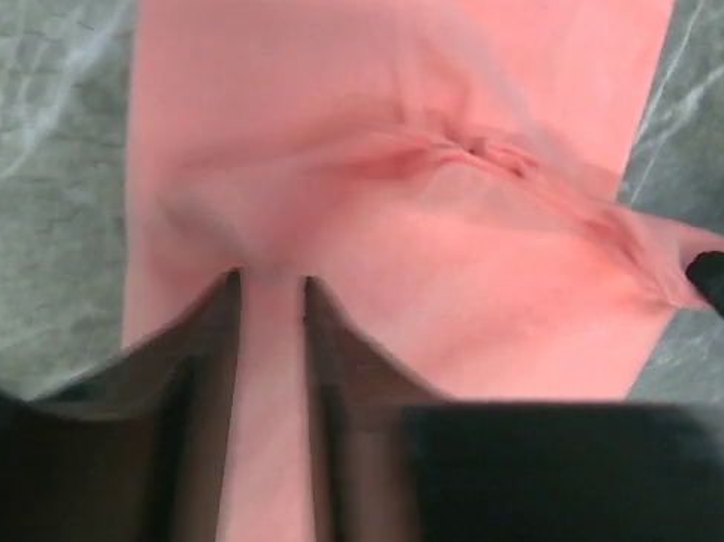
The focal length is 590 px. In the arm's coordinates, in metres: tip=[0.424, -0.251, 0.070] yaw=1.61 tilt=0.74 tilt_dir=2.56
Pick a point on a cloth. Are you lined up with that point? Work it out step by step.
Cloth: pixel (397, 51)
Going straight down, the gripper lands at: (214, 239)
Error right in the image ≈ 0.064 m
Error up in the image ≈ 0.057 m
Image right, in the arm's axes = (cos(yaw), sin(yaw)) = (cos(1.61), sin(1.61)) = (-0.039, 0.999)
Image up, in the arm's axes = (-sin(yaw), cos(yaw)) = (-0.999, -0.039)
Move = error right · image right + error up · image up = 0.064 · (-0.039, 0.999) + 0.057 · (-0.999, -0.039) = (-0.059, 0.062) m
Goal = tip + move = (0.424, -0.251) + (-0.059, 0.062) = (0.365, -0.189) m
Distance to move = √((-0.059)² + 0.062²) = 0.086 m
Lined up (within 0.02 m)? 0.086 ≥ 0.02, so no
